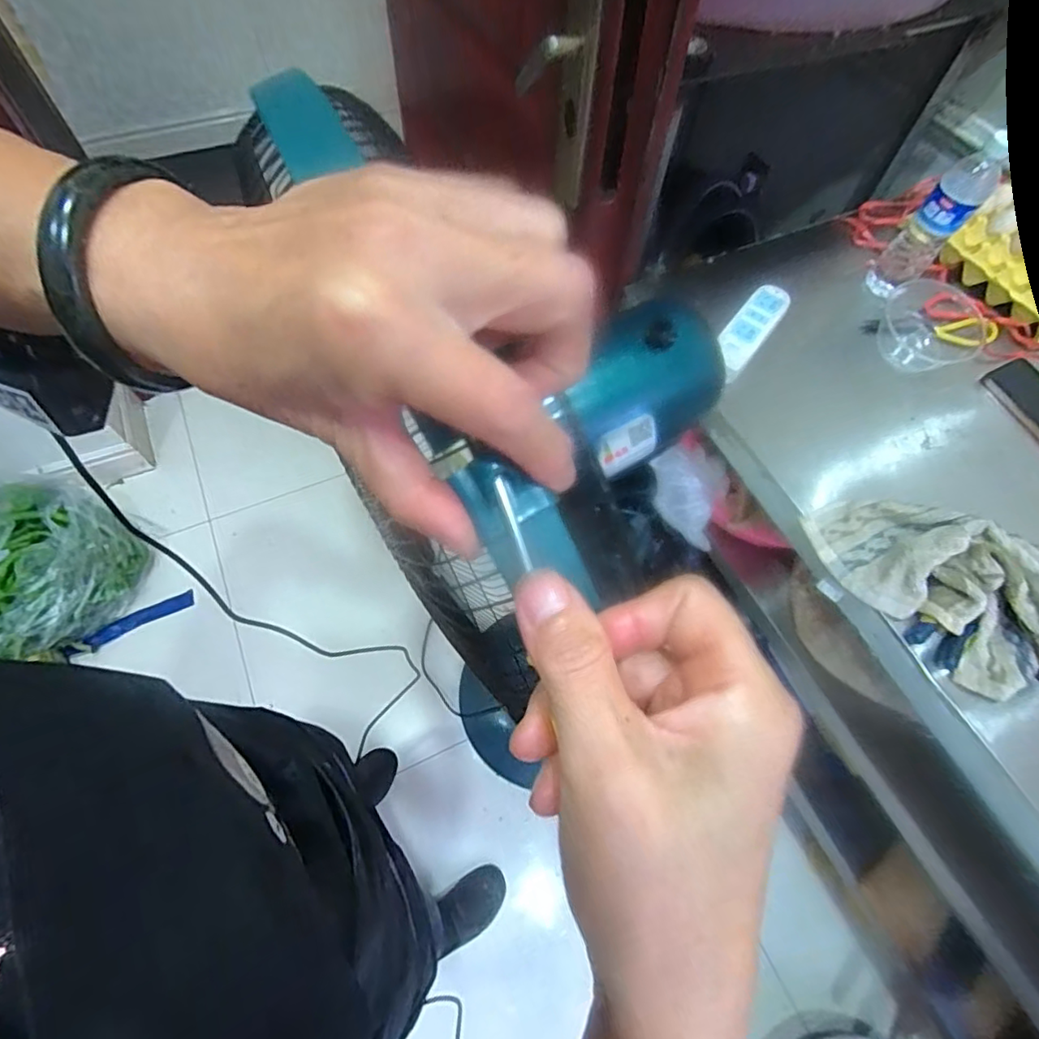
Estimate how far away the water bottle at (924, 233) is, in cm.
76.6
